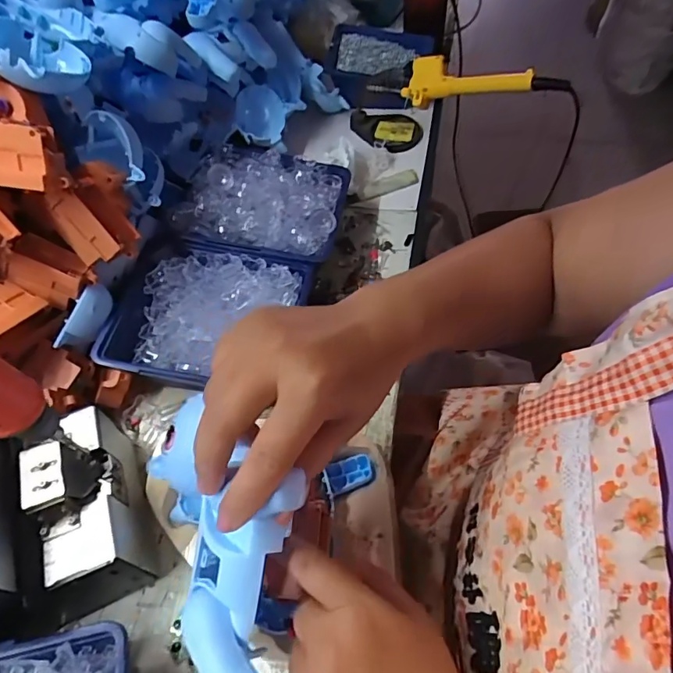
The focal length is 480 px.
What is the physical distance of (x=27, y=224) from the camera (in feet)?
1.38

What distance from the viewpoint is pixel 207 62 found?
519mm

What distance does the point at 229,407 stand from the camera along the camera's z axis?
0.22 m

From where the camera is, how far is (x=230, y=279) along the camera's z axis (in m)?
0.45

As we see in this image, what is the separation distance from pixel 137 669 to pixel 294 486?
23.6 centimetres

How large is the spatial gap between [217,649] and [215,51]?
55.5 cm

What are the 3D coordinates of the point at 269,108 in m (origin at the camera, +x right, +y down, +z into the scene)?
(-0.082, -0.279, 0.589)

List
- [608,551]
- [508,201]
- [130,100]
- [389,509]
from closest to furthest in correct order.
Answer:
[608,551]
[389,509]
[130,100]
[508,201]

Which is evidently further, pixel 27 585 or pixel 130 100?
pixel 130 100

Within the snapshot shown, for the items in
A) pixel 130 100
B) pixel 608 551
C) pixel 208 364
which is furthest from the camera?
pixel 130 100

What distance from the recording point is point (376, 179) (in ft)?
1.92

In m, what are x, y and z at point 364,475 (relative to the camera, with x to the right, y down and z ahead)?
(0.022, 0.109, 0.374)

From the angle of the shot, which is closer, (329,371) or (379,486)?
(329,371)

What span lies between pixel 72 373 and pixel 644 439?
0.41 metres

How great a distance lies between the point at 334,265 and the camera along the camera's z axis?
526 millimetres

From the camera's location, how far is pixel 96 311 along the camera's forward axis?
16.07 inches

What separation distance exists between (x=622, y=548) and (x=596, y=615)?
3.1 cm

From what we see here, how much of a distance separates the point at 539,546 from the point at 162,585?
282 millimetres

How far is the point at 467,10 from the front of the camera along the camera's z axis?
83.7 centimetres

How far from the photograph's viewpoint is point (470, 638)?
11.72 inches

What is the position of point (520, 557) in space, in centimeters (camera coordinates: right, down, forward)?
(9.8, 11.8, 25.6)

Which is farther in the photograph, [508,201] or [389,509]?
[508,201]

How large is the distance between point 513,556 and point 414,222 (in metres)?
0.38
